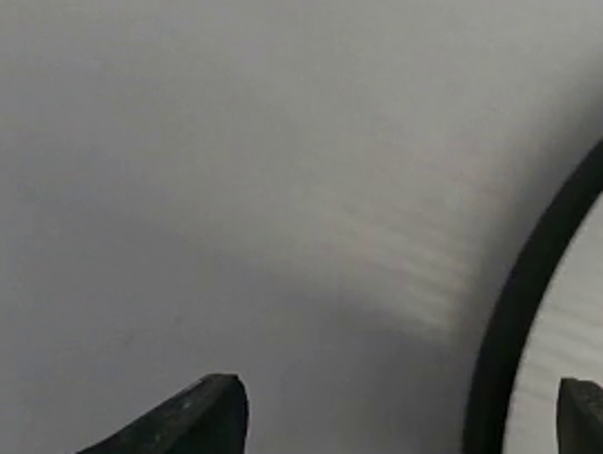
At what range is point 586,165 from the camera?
17.6 centimetres

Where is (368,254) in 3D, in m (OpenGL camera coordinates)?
(0.014, -0.006, -0.175)

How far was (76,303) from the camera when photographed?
173 millimetres

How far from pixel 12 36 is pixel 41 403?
0.069 m

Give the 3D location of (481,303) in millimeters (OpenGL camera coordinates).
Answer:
(37, -16, -175)

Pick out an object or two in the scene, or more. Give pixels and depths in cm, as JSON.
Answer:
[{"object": "headband", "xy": [503, 403], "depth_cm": 17.1}]

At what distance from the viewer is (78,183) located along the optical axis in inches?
6.83

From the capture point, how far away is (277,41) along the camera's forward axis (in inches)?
6.91

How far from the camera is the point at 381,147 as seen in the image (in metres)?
0.176

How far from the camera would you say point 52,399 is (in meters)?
0.172

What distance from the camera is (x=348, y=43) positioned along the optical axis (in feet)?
0.578

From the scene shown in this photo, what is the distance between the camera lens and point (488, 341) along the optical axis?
0.571 ft

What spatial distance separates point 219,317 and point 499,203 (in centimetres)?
6.1

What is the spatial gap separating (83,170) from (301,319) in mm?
50

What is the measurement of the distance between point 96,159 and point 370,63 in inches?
2.19
